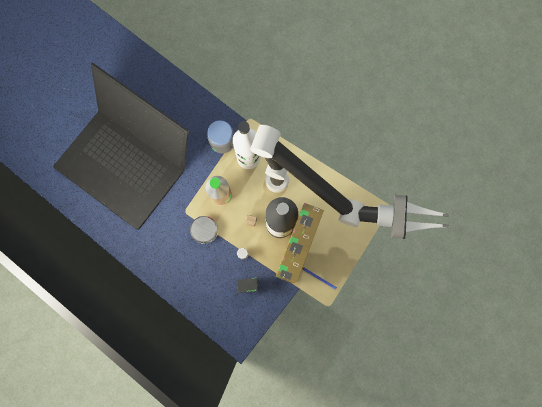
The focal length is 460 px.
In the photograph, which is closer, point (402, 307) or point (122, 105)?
point (122, 105)

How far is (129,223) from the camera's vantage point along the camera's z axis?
1458 mm

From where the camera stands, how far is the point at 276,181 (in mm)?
1401

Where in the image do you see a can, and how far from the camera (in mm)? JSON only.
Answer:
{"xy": [204, 229], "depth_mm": 1431}

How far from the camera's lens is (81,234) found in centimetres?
196.2

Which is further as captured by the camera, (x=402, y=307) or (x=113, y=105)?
(x=402, y=307)

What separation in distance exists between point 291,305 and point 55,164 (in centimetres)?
123.2

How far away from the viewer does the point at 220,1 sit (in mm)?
2482

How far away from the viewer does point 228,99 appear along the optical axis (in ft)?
7.822

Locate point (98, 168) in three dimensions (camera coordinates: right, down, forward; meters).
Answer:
(-0.558, -0.114, 1.489)

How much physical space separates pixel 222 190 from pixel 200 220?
6.02 inches

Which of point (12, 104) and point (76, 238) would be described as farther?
point (76, 238)

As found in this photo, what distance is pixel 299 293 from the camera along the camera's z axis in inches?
87.12

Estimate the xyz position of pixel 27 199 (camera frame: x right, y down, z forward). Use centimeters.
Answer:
(-94.9, -1.5, 179.4)

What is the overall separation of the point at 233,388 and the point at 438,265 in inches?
44.72

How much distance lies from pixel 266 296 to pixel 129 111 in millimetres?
705

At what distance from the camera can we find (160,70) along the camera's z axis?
156.2 centimetres

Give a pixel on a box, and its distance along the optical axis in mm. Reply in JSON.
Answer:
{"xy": [300, 243], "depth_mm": 1184}

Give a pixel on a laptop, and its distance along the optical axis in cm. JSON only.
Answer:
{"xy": [126, 152], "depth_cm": 149.8}

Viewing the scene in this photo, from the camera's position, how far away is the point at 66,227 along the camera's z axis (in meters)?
1.863

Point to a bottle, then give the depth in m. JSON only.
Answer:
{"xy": [218, 190], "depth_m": 1.332}
